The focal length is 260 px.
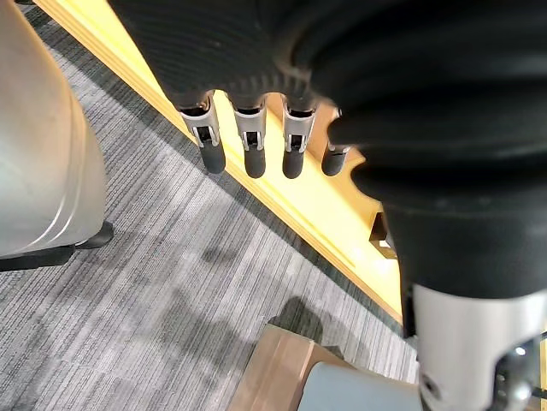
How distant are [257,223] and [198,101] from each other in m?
0.631

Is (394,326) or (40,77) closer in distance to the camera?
(40,77)

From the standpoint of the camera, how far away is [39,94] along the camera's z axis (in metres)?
0.145

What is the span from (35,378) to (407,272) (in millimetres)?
616

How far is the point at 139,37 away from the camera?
0.060 metres

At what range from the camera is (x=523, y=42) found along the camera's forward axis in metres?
0.037

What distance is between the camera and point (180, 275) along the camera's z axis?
577 millimetres

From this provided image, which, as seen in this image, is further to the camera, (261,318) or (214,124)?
(261,318)

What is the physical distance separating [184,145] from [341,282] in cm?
68.7

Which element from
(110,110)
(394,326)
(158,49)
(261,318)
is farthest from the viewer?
(394,326)

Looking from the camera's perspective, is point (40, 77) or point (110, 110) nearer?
point (40, 77)

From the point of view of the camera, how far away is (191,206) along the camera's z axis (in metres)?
0.607

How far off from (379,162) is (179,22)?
54mm

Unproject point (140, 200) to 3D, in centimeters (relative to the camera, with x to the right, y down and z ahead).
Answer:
(-30.1, -3.1, 54.6)

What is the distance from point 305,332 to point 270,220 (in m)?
0.360

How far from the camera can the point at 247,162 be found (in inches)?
6.57

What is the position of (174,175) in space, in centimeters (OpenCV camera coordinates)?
(-24.8, -9.1, 59.4)

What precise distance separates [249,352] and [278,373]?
0.091 m

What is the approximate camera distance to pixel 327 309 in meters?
0.865

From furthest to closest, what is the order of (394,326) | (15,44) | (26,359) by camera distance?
(394,326) → (26,359) → (15,44)

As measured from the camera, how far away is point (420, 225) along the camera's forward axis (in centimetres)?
5.2

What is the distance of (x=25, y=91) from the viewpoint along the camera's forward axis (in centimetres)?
13.4

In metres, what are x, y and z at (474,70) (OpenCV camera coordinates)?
(0.031, -0.023, 0.041)
